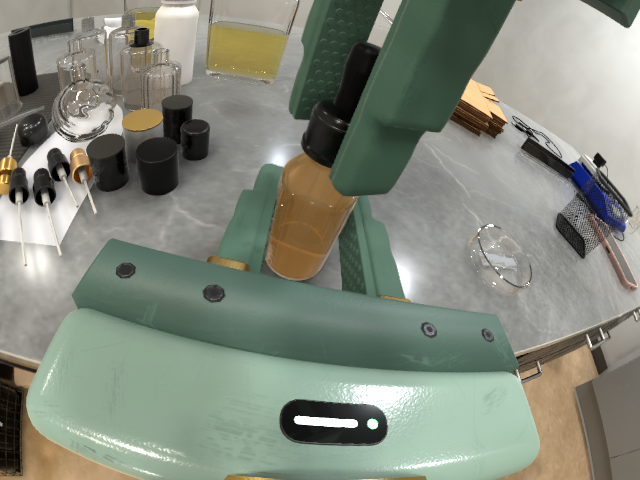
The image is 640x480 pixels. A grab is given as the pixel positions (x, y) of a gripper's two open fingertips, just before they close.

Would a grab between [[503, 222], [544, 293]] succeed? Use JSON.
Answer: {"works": false, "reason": "misses"}

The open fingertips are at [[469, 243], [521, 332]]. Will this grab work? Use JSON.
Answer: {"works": false, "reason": "finger_hits_object"}

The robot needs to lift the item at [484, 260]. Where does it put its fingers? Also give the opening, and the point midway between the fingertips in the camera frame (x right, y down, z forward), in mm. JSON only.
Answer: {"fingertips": [[464, 225], [526, 303]], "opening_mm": 83, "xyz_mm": [142, 19, 212]}

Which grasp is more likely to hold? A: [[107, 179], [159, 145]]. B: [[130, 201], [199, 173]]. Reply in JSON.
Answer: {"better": "B", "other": "slips"}

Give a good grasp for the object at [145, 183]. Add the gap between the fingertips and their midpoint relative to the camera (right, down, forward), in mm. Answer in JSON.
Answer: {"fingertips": [[139, 196], [185, 161]], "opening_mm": 42, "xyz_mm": [-96, -38, 164]}

